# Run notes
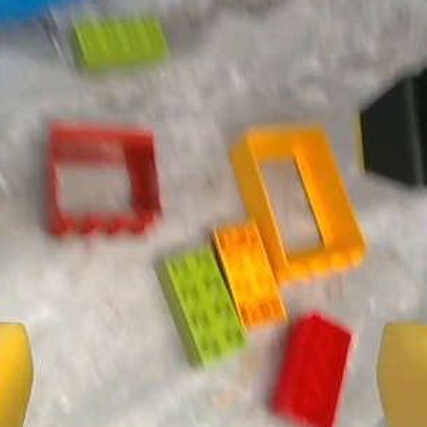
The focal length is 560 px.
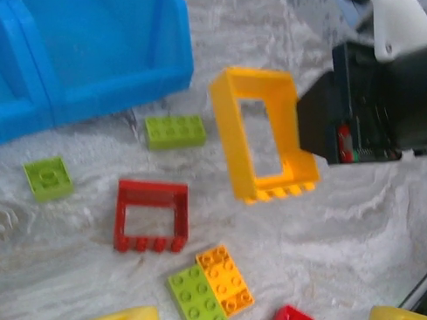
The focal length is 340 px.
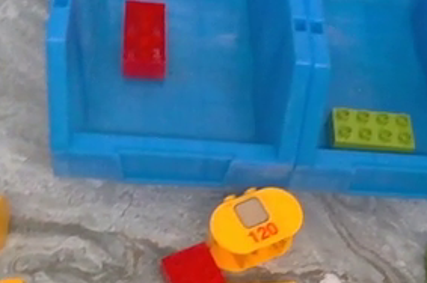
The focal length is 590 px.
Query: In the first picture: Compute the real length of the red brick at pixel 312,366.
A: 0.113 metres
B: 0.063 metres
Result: B
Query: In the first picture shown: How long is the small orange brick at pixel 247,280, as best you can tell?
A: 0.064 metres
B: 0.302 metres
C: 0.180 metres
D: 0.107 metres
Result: A
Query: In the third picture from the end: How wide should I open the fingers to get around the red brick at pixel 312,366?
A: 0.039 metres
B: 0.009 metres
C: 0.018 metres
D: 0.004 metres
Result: A
